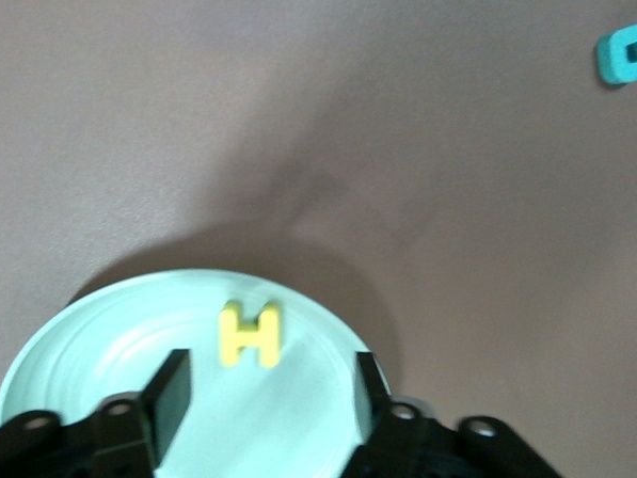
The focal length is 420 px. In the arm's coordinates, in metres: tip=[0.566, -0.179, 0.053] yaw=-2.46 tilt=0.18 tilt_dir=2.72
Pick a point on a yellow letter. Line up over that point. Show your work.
Yellow letter: at (237, 334)
Spot straight below the gripper: (271, 329)
Offset right in the picture ≈ -0.017 m
Offset up in the picture ≈ -0.002 m
Picture right, in the arm's axes = (cos(yaw), sin(yaw)) = (cos(-2.46), sin(-2.46)) = (-0.777, -0.630)
Picture up, in the arm's axes = (-sin(yaw), cos(yaw)) = (0.630, -0.777)
Move = offset right × picture right + offset up × picture up = -0.017 × (-0.777, -0.630) + (-0.002) × (0.630, -0.777) = (0.012, 0.012) m
Goal = tip + move = (0.566, -0.179) + (0.012, 0.012) = (0.578, -0.167) m
Length of the move = √(0.012² + 0.012²) = 0.017 m
Already lined up (within 0.02 m)? 0.017 < 0.02, so yes
